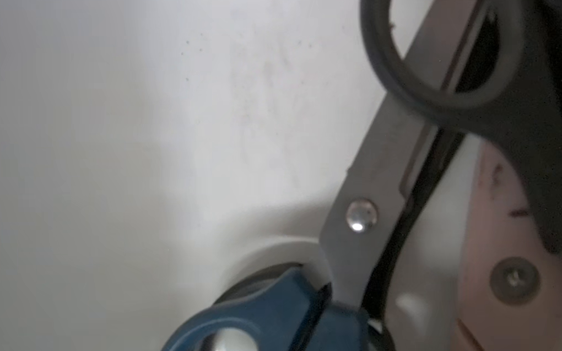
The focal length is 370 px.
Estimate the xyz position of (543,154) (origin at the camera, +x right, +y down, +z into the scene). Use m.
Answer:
(0.052, -0.004, 0.065)

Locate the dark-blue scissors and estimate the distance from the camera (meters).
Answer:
(333,336), 0.086 meters

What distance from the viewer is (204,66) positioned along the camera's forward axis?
0.395ft

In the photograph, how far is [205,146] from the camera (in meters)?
0.125

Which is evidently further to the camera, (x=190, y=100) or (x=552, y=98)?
(x=190, y=100)

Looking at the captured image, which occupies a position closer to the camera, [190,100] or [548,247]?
[548,247]

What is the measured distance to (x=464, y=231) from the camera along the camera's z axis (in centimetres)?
8.3

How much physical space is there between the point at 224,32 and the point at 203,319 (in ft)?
0.240

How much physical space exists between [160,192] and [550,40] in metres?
0.115

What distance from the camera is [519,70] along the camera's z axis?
0.064m

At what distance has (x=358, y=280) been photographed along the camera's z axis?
8.5cm

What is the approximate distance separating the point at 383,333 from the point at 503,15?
7.8 centimetres

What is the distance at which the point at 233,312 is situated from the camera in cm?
9.8

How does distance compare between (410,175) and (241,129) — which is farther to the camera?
(241,129)

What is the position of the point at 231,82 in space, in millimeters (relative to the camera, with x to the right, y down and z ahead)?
(-13, -24, 117)

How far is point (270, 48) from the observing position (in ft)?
0.358

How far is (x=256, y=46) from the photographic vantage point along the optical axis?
4.38 inches

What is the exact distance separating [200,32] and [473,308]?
0.103 meters
